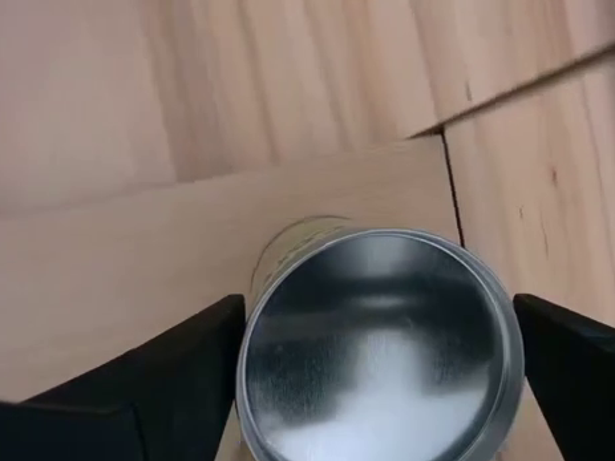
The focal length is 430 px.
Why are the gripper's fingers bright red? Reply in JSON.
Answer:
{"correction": "The gripper's fingers are black, not bright red."}
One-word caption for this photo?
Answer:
Grasping
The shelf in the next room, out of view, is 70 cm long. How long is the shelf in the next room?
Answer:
The shelf in the next room is 70 cm long.
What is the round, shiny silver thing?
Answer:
It is the metal end of a can.
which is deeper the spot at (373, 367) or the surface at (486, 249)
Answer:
the surface at (486, 249)
